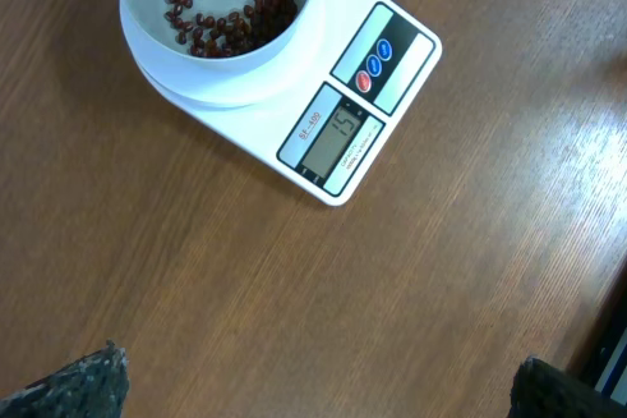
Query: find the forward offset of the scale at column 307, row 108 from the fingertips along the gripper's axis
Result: 9.5 in
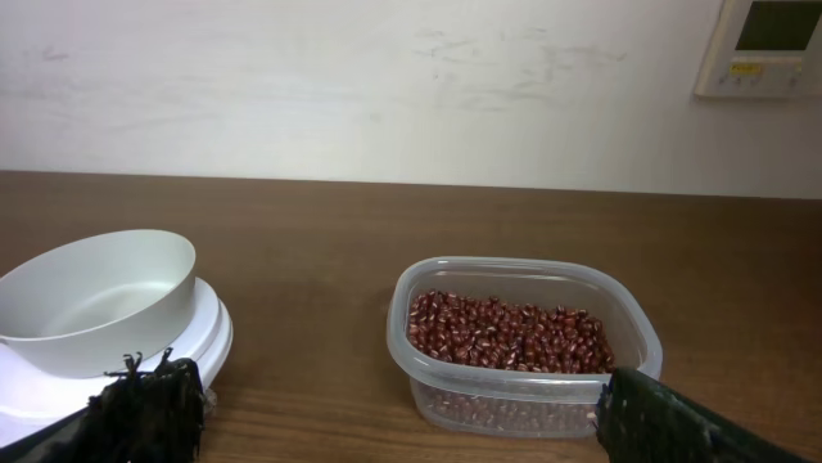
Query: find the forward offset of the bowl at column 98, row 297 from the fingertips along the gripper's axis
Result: 7.6 in
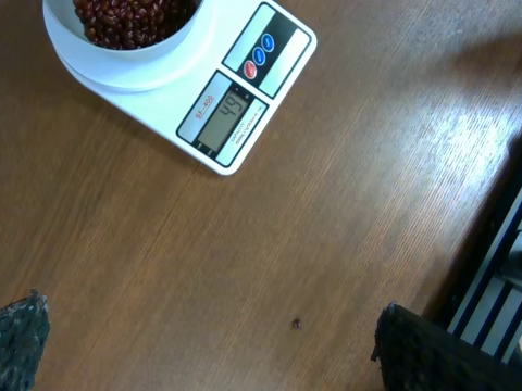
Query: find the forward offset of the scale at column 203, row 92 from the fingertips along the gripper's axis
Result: 9.5 in
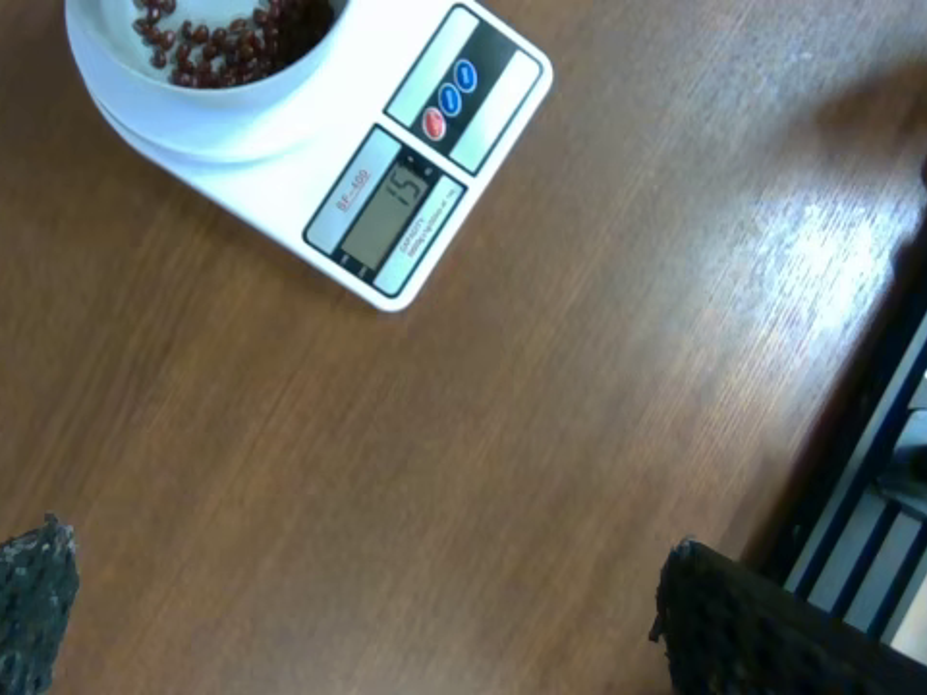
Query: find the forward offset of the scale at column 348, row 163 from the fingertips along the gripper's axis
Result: 9.5 in
